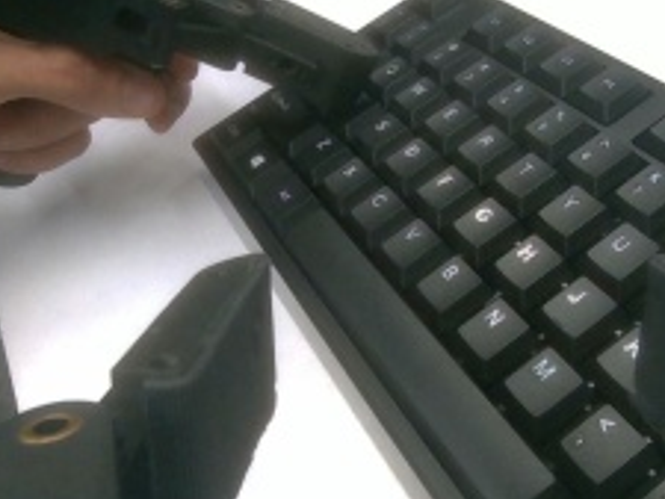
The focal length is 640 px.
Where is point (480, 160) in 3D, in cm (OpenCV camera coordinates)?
(4.5, -2.7, 19.0)

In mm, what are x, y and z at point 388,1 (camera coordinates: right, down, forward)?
(27, -117, 303)

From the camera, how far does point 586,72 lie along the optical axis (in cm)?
19.8

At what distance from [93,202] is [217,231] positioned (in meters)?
0.070

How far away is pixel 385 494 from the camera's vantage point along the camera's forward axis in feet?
0.529

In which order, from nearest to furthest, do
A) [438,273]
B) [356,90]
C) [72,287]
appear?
[438,273], [356,90], [72,287]

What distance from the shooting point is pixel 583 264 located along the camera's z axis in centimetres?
15.9

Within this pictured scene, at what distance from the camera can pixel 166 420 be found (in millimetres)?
68

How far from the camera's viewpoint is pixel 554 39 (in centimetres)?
21.2

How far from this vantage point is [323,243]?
0.196 meters

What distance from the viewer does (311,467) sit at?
173 mm

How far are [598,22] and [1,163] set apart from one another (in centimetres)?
23.1

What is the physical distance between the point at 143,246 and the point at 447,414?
0.149m

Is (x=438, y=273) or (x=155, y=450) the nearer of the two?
(x=155, y=450)

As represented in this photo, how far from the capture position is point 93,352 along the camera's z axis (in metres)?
0.227

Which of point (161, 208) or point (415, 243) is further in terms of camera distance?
point (161, 208)

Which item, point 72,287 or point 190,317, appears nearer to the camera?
point 190,317

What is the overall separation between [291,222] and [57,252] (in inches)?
4.50

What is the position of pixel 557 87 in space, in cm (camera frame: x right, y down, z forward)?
(7.2, -5.2, 20.0)

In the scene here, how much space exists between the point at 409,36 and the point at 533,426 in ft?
0.523

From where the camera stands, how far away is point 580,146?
0.586ft

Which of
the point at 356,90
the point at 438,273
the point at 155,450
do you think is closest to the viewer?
the point at 155,450

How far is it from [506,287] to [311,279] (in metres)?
0.058
